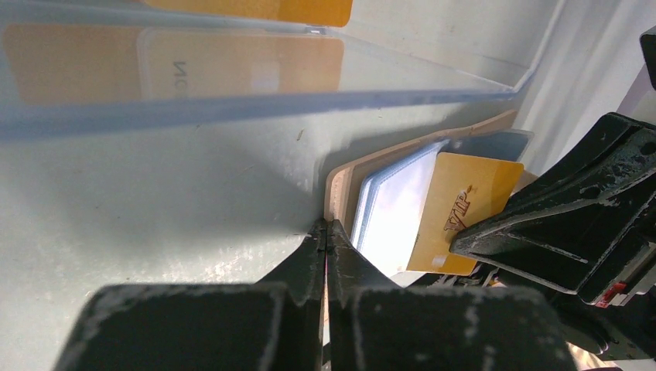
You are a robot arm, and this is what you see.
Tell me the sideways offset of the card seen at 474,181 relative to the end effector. 0.084 meters right.
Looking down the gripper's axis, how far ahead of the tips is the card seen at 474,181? Approx. 0.043 meters.
